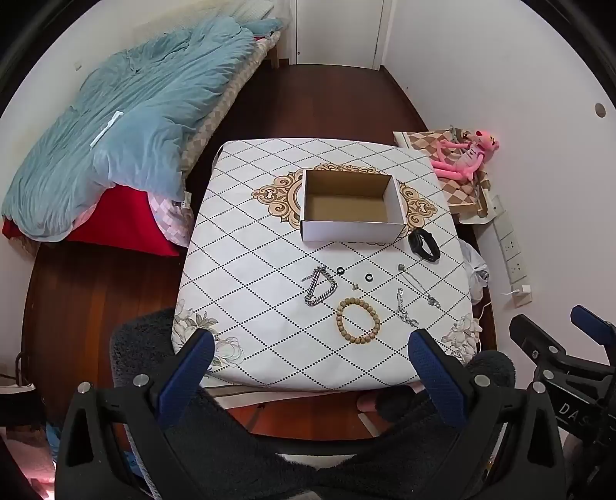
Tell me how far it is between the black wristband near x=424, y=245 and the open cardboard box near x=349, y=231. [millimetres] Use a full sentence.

The real-world distance between the black wristband near x=424, y=245 and the open cardboard box near x=349, y=231 is approximately 175 mm.

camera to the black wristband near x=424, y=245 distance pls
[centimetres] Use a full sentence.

The camera sees the black wristband near x=424, y=245 at a depth of 44.9 cm.

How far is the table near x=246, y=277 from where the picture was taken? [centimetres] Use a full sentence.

The table near x=246, y=277 lies at roughly 41.3 cm from the camera.

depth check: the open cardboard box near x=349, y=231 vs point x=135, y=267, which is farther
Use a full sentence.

Of the two, the open cardboard box near x=349, y=231 and point x=135, y=267, the farther is point x=135, y=267.

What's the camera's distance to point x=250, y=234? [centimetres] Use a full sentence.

The estimated depth of point x=250, y=234 from the camera is 45.0 cm.

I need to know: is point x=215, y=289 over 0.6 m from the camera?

no

